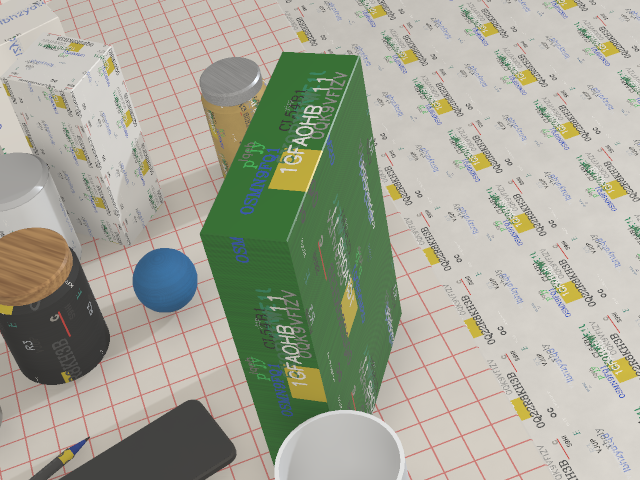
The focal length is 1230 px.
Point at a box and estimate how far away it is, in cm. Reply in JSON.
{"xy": [306, 247], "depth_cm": 77.2}
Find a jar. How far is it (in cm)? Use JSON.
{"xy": [48, 308], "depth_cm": 98.1}
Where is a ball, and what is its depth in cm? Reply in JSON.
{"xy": [165, 280], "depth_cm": 104.9}
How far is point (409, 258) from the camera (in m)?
1.090
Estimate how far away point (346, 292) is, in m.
0.872
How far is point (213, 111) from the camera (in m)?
1.114
